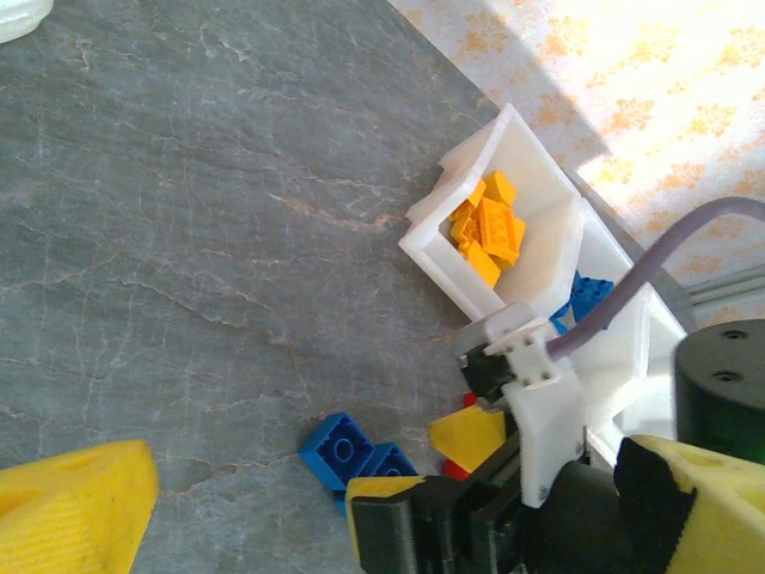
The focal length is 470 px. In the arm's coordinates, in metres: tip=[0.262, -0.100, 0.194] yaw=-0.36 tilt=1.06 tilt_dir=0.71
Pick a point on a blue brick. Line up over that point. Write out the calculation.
Blue brick: at (338, 449)
Where the gripper would land: (136, 484)
Error right in the image ≈ 0.106 m
Error up in the image ≈ 0.020 m
Image right, in the arm's axes = (cos(yaw), sin(yaw)) = (cos(-0.36), sin(-0.36)) = (0.936, -0.352)
Image up, in the arm's axes = (-sin(yaw), cos(yaw)) = (0.352, 0.936)
Move = error right × image right + error up × image up = 0.106 × (0.936, -0.352) + 0.020 × (0.352, 0.936) = (0.106, -0.019) m
Target = tip + move = (0.262, -0.100) + (0.106, -0.019) = (0.368, -0.119) m
Distance to move = √(0.106² + (-0.019)²) = 0.108 m
Lined up before moving (within 0.02 m)? 0.108 ≥ 0.02, so no
